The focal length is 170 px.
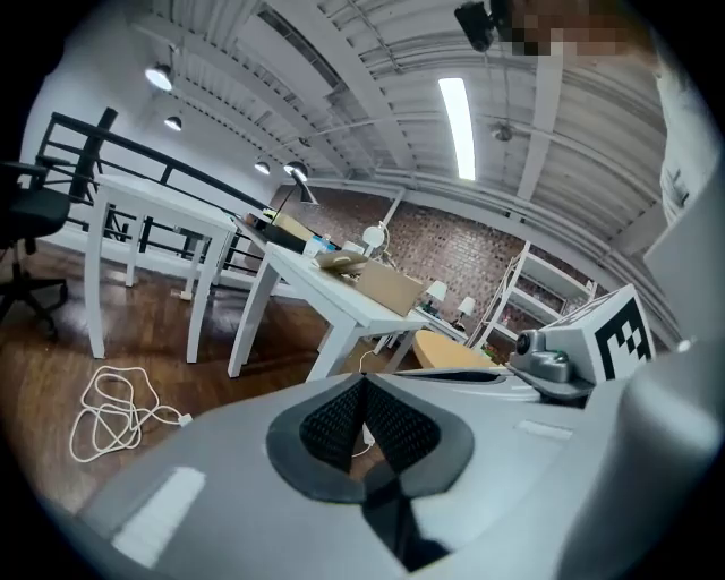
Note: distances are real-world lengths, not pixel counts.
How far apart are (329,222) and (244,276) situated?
251.0cm

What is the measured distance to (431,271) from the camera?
245.0cm

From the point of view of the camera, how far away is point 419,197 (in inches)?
106.81

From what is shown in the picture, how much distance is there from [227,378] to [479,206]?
344.7 centimetres

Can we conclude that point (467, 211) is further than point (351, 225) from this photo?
No

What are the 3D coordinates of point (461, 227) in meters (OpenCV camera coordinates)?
(1.562, -0.977, 2.290)

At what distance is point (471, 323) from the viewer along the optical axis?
2.035 meters

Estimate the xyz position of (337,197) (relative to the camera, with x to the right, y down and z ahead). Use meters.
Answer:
(-0.536, -2.239, 3.769)

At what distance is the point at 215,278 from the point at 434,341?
191.0cm

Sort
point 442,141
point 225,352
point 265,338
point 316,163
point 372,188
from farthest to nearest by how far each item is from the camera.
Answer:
1. point 316,163
2. point 372,188
3. point 442,141
4. point 265,338
5. point 225,352

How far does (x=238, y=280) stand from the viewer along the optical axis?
5.369 feet

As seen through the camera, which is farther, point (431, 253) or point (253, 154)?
point (253, 154)

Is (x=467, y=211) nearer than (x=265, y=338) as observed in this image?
No

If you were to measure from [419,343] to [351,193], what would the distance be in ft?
12.907

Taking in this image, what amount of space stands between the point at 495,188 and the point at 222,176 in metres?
6.213

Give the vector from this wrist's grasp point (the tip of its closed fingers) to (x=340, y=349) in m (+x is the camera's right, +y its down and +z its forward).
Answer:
(-0.053, 0.085, 0.278)

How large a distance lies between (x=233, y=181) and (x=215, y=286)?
438.5 cm

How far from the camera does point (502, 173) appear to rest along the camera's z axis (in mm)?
1618

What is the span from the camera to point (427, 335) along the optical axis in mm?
595

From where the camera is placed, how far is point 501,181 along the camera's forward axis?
68.94 inches

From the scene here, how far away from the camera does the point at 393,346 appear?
2.469 metres

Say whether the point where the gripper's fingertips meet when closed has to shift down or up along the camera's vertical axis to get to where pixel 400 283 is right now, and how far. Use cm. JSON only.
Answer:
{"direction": "up", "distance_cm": 7.8}

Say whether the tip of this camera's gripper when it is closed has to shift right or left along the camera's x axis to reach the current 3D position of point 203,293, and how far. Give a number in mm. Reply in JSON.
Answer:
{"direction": "left", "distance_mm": 680}

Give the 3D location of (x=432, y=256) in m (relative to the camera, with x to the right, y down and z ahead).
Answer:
(1.117, -0.527, 2.471)

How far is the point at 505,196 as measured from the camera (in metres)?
1.563

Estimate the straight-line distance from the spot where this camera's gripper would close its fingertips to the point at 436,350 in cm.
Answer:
42.4

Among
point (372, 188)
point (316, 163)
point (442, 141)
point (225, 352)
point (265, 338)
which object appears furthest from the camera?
point (316, 163)
